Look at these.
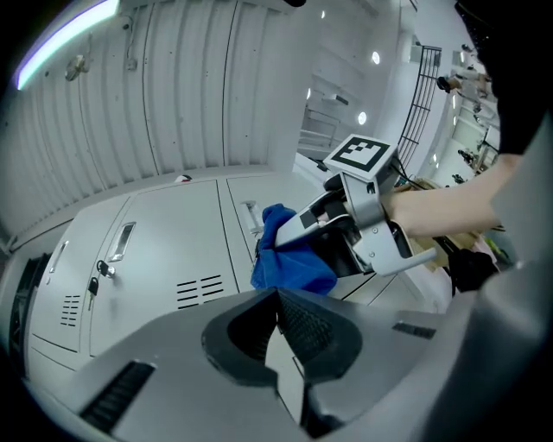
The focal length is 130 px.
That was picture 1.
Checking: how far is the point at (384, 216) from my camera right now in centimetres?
It's roughly 10.0 centimetres from the lens.

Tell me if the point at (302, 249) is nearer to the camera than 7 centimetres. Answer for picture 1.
No

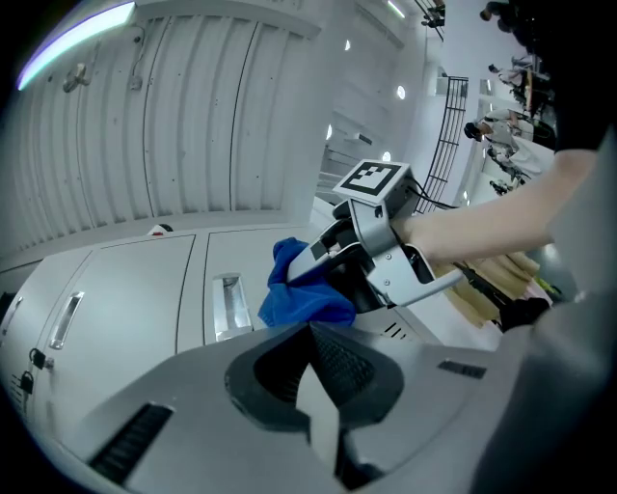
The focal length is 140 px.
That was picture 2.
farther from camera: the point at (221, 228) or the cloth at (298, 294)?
The point at (221, 228) lies farther out.

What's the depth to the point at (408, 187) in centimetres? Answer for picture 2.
Maybe 14.4 centimetres.

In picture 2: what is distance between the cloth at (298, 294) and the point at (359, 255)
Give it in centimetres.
That's roughly 8.1 centimetres.

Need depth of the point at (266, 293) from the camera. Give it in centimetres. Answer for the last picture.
I'd say 19.3 centimetres.

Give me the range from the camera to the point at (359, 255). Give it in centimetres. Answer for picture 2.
15.3 centimetres or so.

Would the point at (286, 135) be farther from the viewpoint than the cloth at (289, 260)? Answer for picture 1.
Yes

